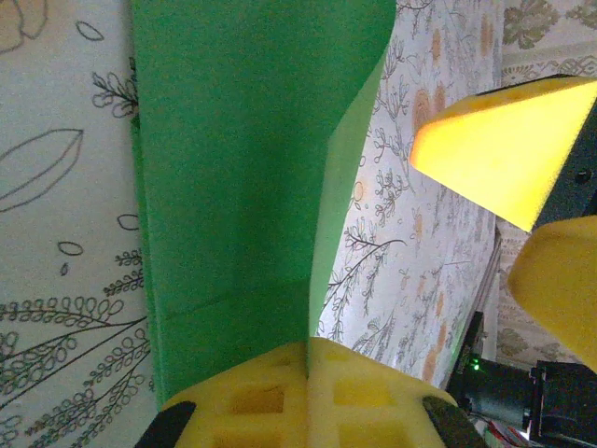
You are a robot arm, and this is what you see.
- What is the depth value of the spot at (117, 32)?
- The spot at (117, 32) sits about 71mm away.
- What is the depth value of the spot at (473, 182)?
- The spot at (473, 182) sits about 133mm away.
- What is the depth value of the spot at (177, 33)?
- The spot at (177, 33) sits about 77mm away.
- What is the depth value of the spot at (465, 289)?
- The spot at (465, 289) sits about 403mm away.
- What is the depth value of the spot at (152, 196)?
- The spot at (152, 196) sits about 78mm away.
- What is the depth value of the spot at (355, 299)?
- The spot at (355, 299) sits about 172mm away.
